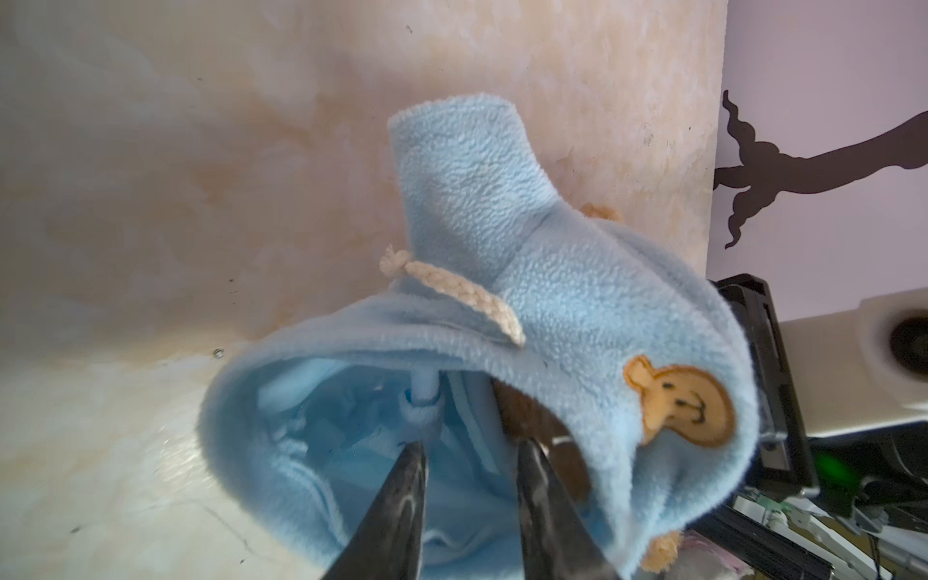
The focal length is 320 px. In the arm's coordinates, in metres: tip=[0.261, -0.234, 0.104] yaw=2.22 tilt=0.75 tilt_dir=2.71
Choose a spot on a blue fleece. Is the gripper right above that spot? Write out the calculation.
Blue fleece: at (585, 262)
Where the gripper would land: (346, 361)
Error right in the image: about 0.020 m
Error up in the image: about 0.055 m
Image right, in the arm's axes = (cos(yaw), sin(yaw)) = (cos(2.22), sin(2.22)) = (-0.605, 0.797)
Image up, in the arm's axes = (-sin(yaw), cos(yaw)) = (-0.797, -0.605)
Move = error right * image right + error up * image up = 0.020 * (-0.605, 0.797) + 0.055 * (-0.797, -0.605) = (-0.056, -0.017) m
New position = tip + move = (0.261, -0.234) + (-0.056, -0.017) = (0.205, -0.251) m
Distance to move = sqrt((-0.056)^2 + (-0.017)^2) = 0.059 m
Lined up (within 0.02 m)? 0.059 >= 0.02, so no
